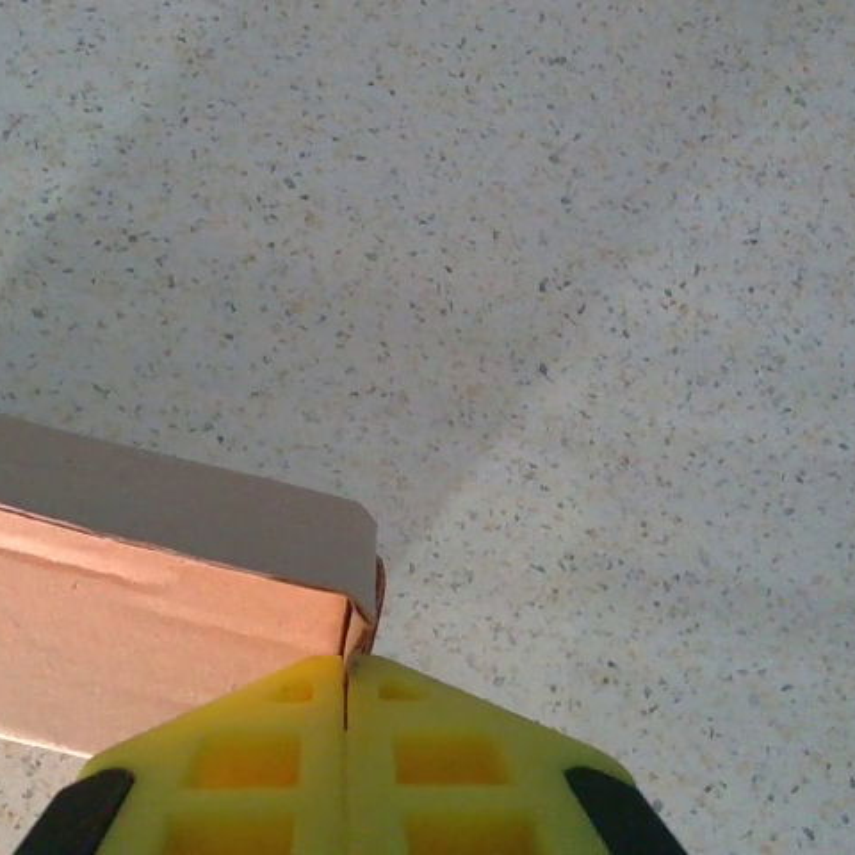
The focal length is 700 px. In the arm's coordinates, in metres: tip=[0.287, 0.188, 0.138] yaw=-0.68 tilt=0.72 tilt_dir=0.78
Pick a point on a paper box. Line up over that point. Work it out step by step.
Paper box: at (31, 606)
Going straight down, the gripper lands at: (303, 649)
Gap right in the picture: about -0.051 m
Gap up in the picture: about 0.011 m
Picture right, in the arm's axes = (cos(yaw), sin(yaw)) = (cos(-0.68), sin(-0.68)) = (0.778, -0.629)
Picture up, in the arm's axes = (-sin(yaw), cos(yaw)) = (0.629, 0.778)
Move = gap right * picture right + gap up * picture up = -0.051 * (0.778, -0.629) + 0.011 * (0.629, 0.778) = (-0.033, 0.041) m
New position = tip + move = (0.287, 0.188) + (-0.033, 0.041) = (0.254, 0.229) m
Length of the move = sqrt((-0.033)^2 + 0.041^2) = 0.053 m
Lined up already (within 0.02 m)? 0.053 >= 0.02, so no
